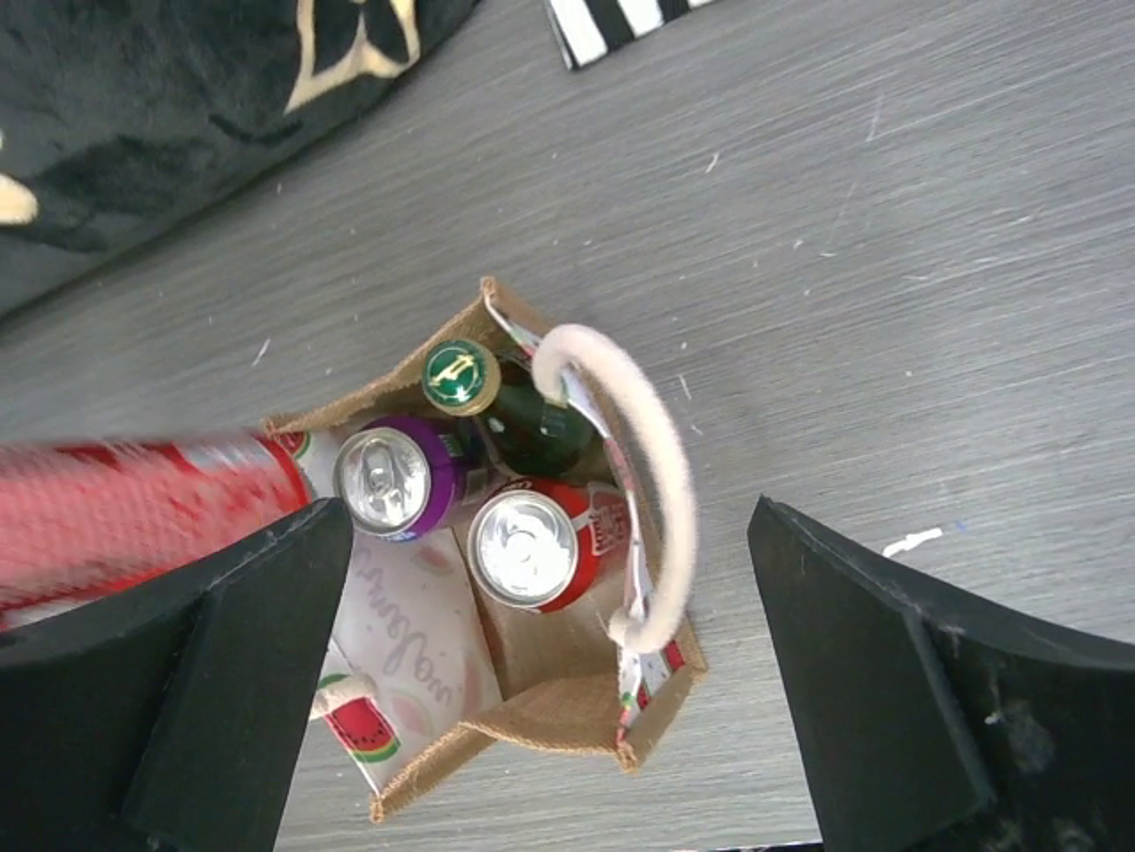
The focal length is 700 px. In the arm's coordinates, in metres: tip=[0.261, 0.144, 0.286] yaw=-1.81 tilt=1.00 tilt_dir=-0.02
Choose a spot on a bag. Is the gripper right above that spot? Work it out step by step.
Bag: at (586, 702)
Spot straight below the gripper: (704, 504)
Error right in the picture: about -0.046 m
Error up in the picture: about -0.091 m
Picture right, in the arm's axes = (cos(yaw), sin(yaw)) = (cos(-1.81), sin(-1.81)) = (-0.237, -0.972)
Picture up, in the arm's axes = (-sin(yaw), cos(yaw)) = (0.972, -0.237)
Move = error right * picture right + error up * picture up = -0.046 * (-0.237, -0.972) + (-0.091) * (0.972, -0.237) = (-0.078, 0.066) m
Goal = tip + move = (0.261, 0.144) + (-0.078, 0.066) = (0.183, 0.210) m
Length of the move = sqrt((-0.078)^2 + 0.066^2) = 0.102 m
Lined up (within 0.02 m)? 0.102 >= 0.02, so no
